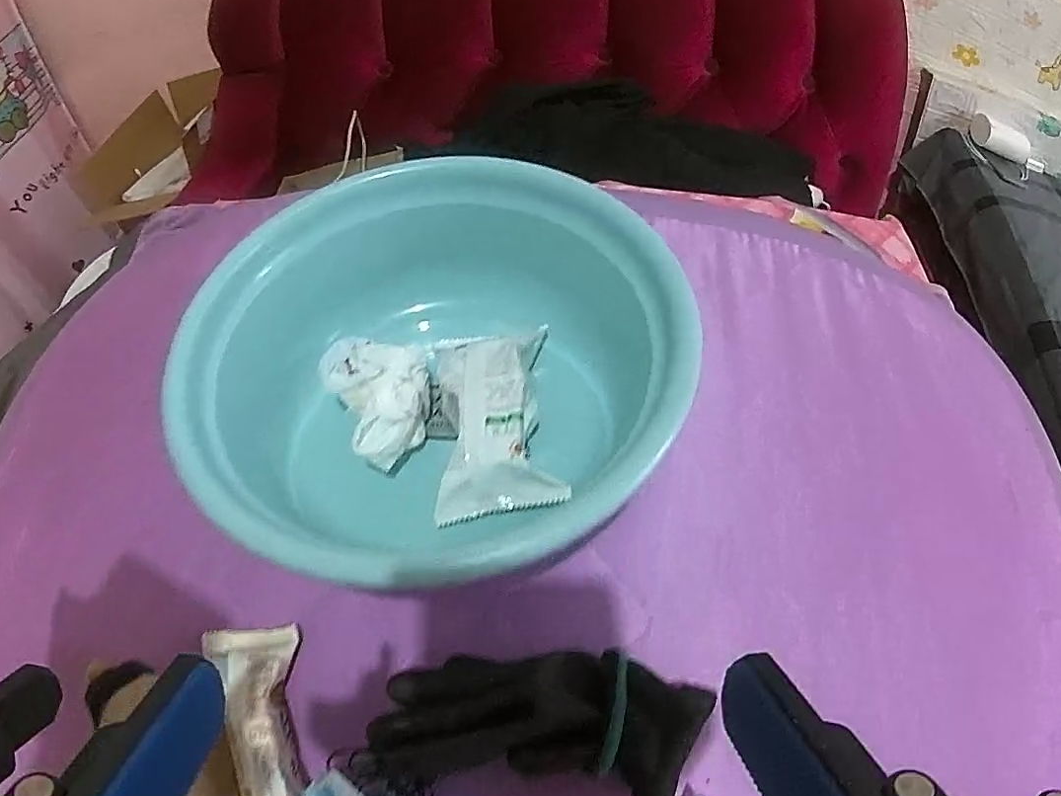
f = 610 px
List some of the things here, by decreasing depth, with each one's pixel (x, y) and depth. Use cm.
- cardboard box: [164, 138]; 108.2 cm
- light blue plastic basin: [427, 249]; 37.3 cm
- white plastic wrapper: [388, 386]; 32.1 cm
- white plastic wrapper: [489, 470]; 30.6 cm

